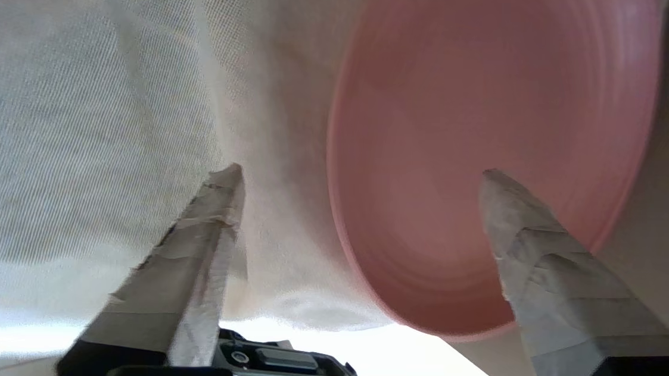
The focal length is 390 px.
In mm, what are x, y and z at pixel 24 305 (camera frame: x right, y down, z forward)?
(-118, 45, 143)

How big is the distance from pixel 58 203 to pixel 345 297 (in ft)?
0.393

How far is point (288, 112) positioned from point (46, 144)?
0.077 metres

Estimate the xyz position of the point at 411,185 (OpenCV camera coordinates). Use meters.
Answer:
(0.036, -0.001, 0.181)

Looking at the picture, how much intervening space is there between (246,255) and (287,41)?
8.6cm

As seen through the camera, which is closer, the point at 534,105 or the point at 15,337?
the point at 15,337

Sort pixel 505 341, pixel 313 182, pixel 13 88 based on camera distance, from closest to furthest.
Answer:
pixel 13 88, pixel 313 182, pixel 505 341

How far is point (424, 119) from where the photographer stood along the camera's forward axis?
0.177m

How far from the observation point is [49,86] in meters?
0.113

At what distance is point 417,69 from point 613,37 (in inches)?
4.92

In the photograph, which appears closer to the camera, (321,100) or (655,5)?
(321,100)

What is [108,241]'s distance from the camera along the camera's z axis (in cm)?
14.1

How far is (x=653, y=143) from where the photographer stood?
0.250m

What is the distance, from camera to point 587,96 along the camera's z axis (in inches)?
8.82

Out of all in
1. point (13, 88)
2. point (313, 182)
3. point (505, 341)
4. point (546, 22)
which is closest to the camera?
point (13, 88)

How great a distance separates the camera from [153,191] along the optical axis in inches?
5.50

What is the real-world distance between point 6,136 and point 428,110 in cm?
15.5

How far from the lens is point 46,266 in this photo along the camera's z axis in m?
0.136

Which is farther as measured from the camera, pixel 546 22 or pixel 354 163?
pixel 546 22

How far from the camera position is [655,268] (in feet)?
0.748

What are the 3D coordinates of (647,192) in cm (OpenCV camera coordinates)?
(19.8, 0.3, 24.4)

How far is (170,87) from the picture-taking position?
0.422 feet

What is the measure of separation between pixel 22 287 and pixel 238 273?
78mm
